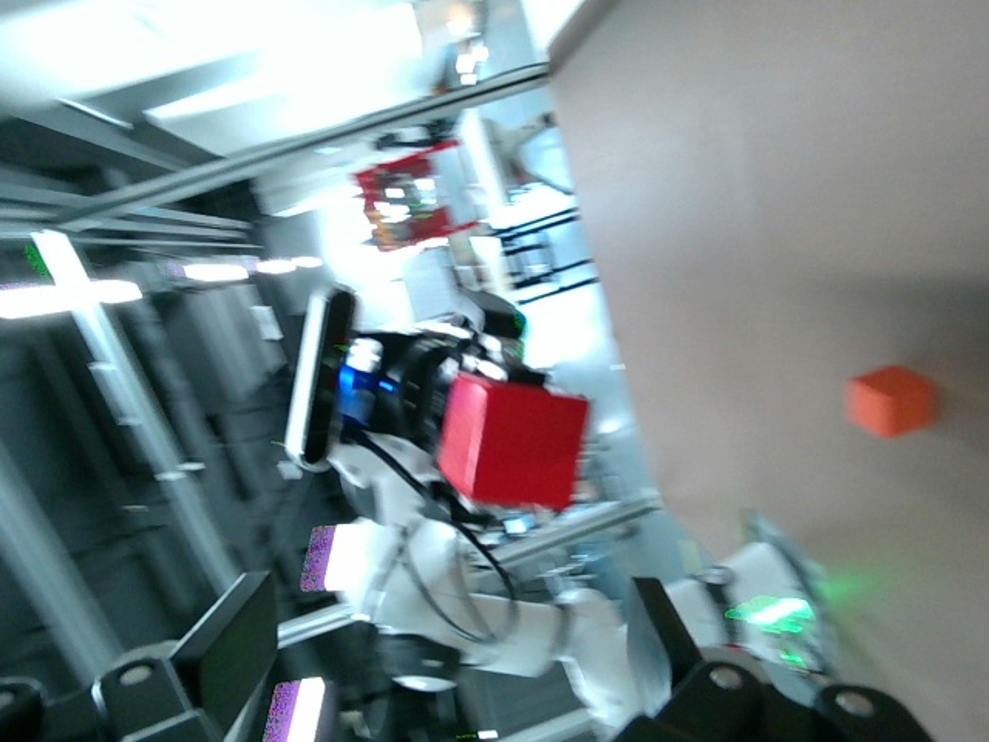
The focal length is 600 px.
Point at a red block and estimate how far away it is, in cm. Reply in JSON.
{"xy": [510, 444], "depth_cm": 20.2}
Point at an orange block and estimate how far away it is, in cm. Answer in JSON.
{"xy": [890, 401], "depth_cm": 55.9}
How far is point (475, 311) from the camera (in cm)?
30.2
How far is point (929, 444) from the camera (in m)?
0.59
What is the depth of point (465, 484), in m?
0.20
